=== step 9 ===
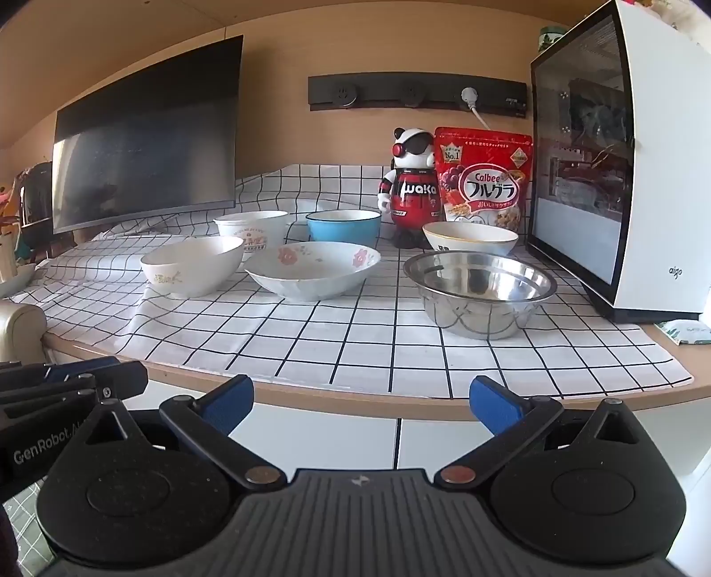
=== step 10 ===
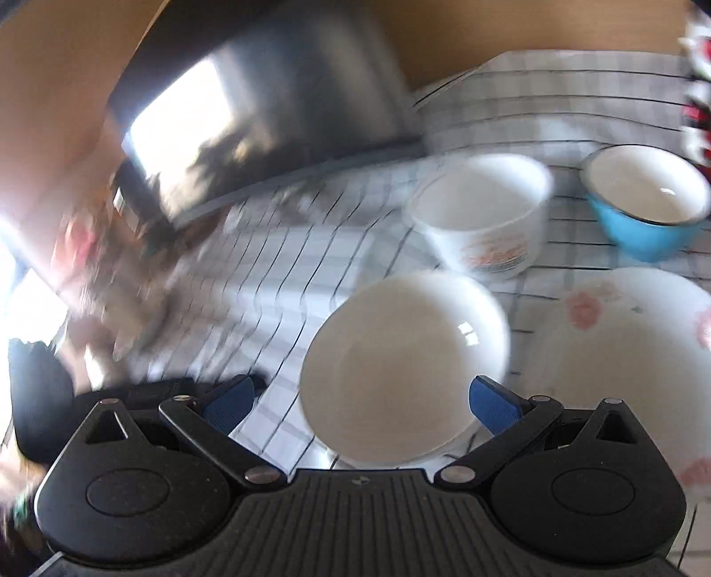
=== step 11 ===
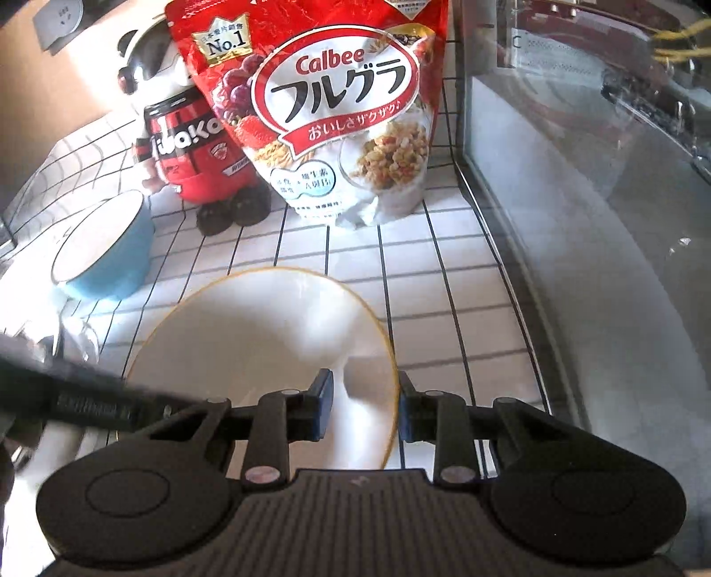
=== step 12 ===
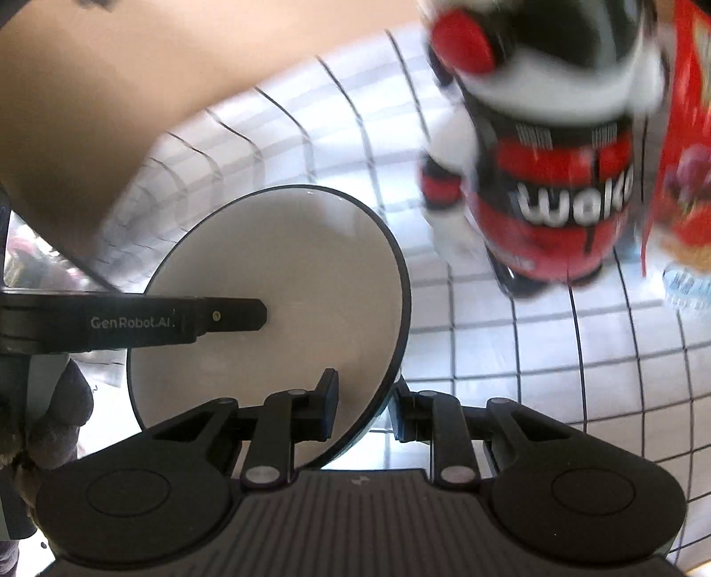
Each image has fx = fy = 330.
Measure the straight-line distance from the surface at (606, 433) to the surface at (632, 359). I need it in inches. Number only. 2.2
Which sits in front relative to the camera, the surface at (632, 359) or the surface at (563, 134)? surface at (563, 134)
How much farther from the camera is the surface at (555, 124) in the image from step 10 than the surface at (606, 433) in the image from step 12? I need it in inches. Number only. 5.5
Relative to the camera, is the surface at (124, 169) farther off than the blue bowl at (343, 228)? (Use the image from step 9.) yes
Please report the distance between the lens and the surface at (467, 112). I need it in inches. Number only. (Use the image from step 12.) 4.4
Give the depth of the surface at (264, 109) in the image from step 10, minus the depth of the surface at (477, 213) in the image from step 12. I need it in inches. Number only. 10.3
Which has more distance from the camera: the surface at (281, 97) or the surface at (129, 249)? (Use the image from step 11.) surface at (129, 249)
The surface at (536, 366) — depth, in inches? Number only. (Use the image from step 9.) 10.8
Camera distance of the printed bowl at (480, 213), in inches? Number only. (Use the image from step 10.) 14.3
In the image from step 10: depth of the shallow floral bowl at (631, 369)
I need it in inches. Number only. 7.3
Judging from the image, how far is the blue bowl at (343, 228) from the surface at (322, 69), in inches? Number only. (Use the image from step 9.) 17.2
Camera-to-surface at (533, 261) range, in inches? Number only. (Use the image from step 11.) 7.6
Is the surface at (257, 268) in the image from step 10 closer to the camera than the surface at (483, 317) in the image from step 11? no
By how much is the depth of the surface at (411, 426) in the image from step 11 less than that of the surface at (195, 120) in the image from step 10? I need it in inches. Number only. 16.1
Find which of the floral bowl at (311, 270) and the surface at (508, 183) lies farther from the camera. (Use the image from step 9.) surface at (508, 183)
